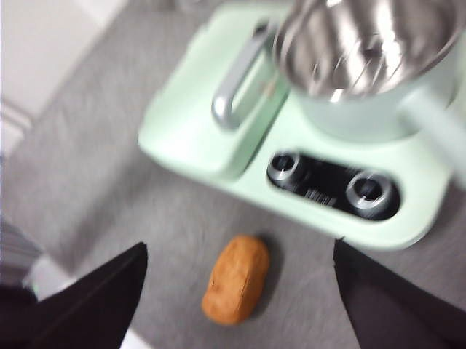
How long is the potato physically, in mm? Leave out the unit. 91
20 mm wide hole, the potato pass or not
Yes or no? no
